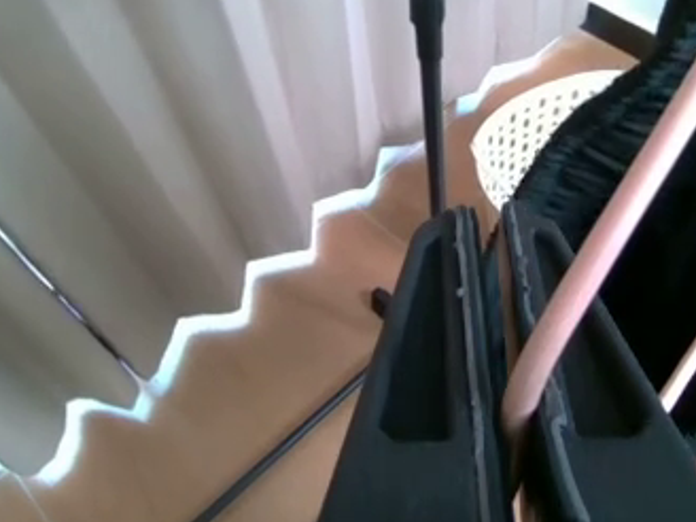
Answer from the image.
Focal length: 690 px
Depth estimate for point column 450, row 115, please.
Depth: 1.71 m.
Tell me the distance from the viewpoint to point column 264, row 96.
The depth is 1.22 m.
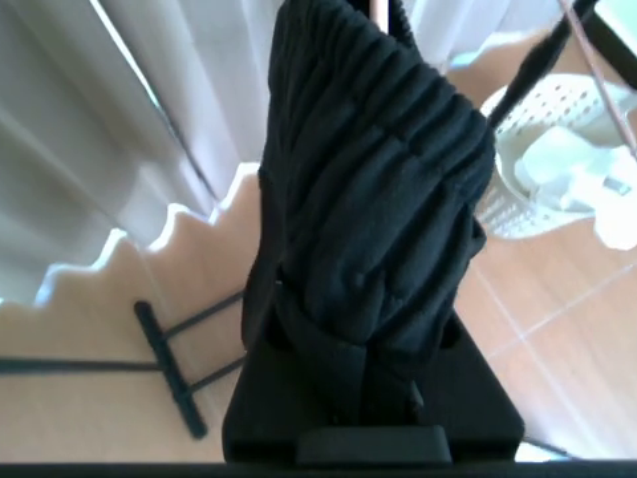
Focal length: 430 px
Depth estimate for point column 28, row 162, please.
Depth: 0.83 m.
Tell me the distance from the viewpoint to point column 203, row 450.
The depth is 1.13 m.
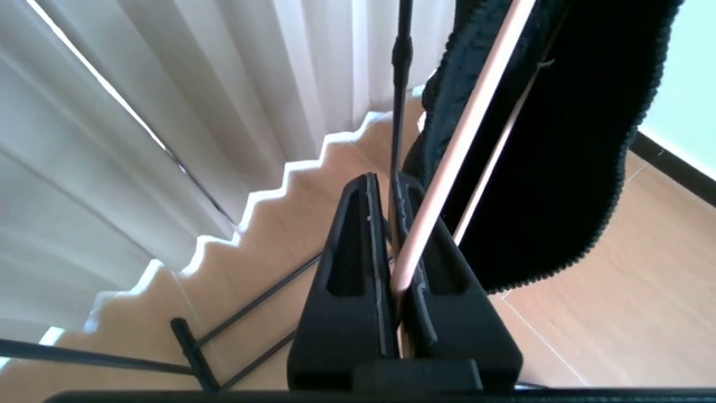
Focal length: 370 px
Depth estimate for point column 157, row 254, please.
Depth: 1.18 m.
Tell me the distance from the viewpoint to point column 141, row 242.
The depth is 1.11 m.
